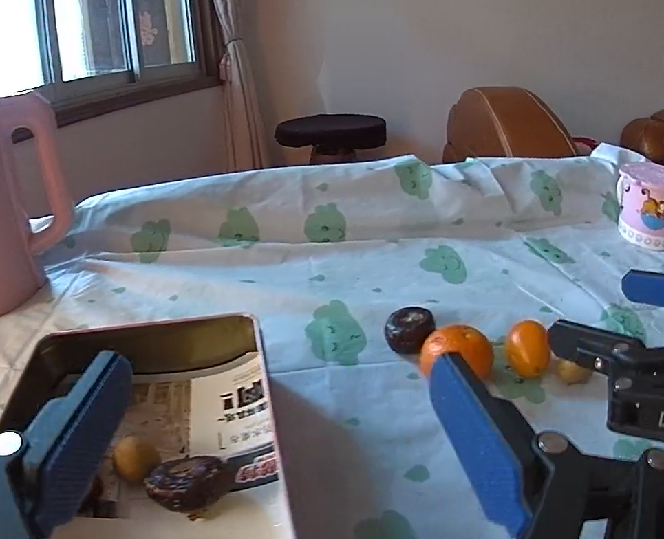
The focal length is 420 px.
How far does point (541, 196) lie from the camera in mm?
474

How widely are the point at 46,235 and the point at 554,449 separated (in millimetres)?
452

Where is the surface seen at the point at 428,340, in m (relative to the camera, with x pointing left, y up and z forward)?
(-0.062, -0.045, 0.260)

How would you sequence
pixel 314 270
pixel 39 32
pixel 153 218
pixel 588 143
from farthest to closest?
pixel 588 143 > pixel 39 32 > pixel 153 218 > pixel 314 270

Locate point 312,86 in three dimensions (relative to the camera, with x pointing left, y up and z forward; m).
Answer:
(0.105, 1.142, 2.453)

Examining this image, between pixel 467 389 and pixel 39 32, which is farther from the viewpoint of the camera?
pixel 39 32

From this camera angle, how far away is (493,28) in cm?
207.9

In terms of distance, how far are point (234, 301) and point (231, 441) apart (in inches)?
5.87

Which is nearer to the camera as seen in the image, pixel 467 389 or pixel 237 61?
pixel 467 389

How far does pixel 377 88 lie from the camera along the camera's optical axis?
7.864ft

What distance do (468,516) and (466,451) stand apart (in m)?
0.12

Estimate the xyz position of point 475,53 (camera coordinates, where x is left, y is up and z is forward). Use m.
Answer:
(-0.900, 1.260, 2.180)

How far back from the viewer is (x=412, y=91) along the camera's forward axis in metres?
2.37

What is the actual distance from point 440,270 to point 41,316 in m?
0.38

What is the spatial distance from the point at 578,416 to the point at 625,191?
0.35 m

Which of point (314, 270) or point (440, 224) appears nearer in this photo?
point (314, 270)

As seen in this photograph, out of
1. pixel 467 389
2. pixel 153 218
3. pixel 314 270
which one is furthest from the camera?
pixel 153 218

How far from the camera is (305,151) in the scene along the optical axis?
2.38 meters

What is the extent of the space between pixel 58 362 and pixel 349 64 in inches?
98.77

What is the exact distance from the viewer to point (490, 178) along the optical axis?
1.591 feet

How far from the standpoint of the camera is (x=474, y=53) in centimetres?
218.1

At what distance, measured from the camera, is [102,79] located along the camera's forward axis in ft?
4.50

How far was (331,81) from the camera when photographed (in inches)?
95.36
